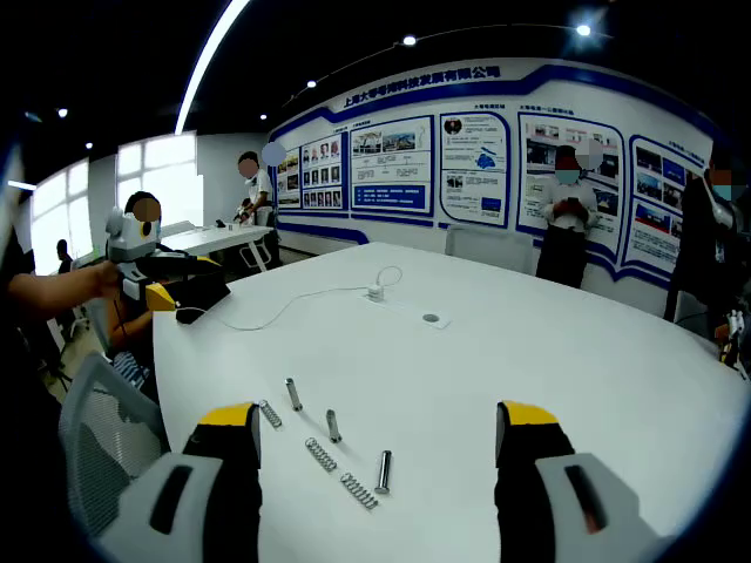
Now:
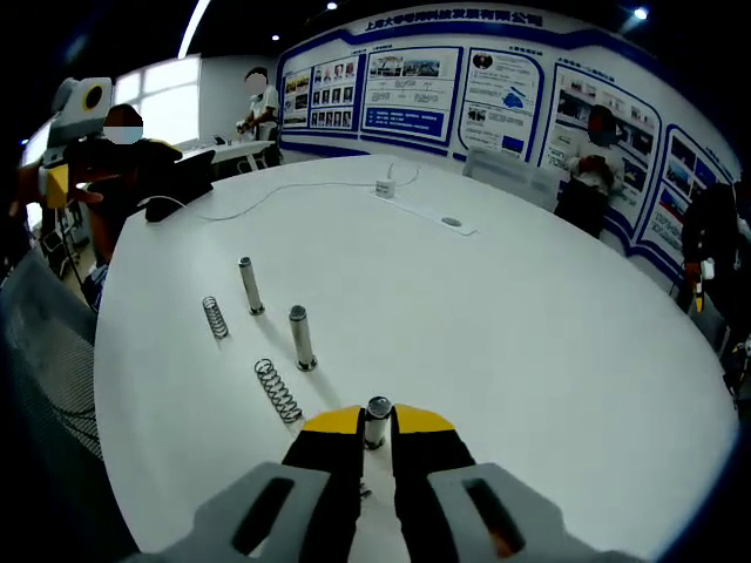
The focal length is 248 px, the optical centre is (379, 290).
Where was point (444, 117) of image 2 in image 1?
[425, 189]
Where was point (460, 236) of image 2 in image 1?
[437, 330]
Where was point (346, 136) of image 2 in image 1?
[338, 216]
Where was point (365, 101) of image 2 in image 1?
[352, 180]
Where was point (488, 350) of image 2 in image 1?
[450, 419]
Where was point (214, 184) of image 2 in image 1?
[230, 286]
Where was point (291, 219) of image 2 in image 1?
[306, 331]
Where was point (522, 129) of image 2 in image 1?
[498, 188]
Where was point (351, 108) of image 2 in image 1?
[340, 188]
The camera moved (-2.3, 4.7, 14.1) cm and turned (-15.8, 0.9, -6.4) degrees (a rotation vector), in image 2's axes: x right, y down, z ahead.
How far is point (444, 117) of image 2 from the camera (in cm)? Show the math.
Same point in image 1: (425, 189)
Lens distortion: too large to triangulate
Depth by eye ≈ 182.1 cm
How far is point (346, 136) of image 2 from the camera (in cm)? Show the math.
Same point in image 1: (338, 216)
Lens distortion: too large to triangulate
Depth by eye ≈ 272.5 cm
